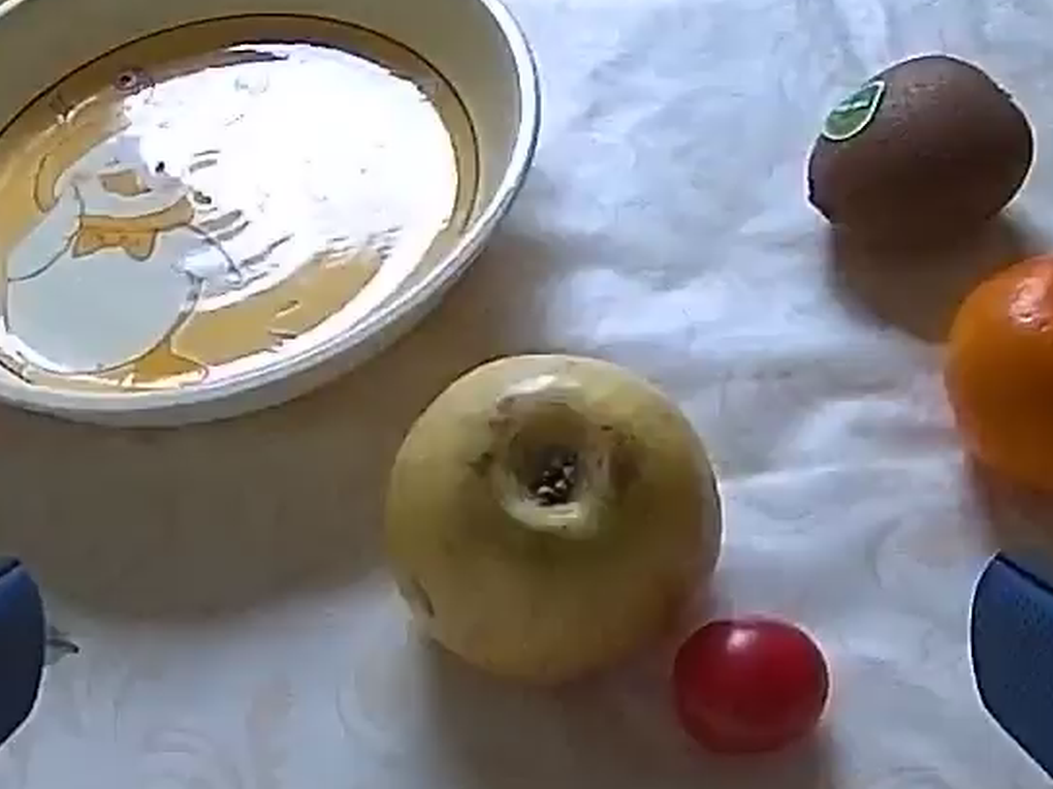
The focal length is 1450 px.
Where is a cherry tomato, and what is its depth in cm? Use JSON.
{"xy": [747, 679], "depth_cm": 28.3}
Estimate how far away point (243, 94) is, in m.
0.442
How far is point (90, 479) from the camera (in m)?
0.356
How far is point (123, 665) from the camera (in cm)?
31.9
